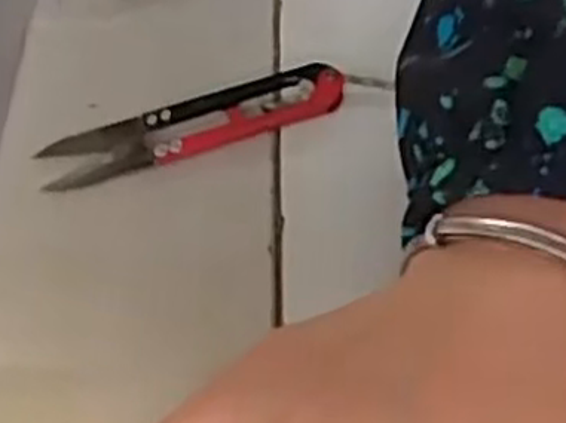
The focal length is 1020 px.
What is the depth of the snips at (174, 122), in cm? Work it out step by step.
Edge pixels: (43, 186), (345, 92)
Physical span ≈ 10.9 cm
Span in pixels = √((345 − 43)² + (186 − 92)²) = 316 px
Depth = focal length × physical span ÷ span in pixels = 1020 × 10.9 ÷ 316 = 35.2 cm
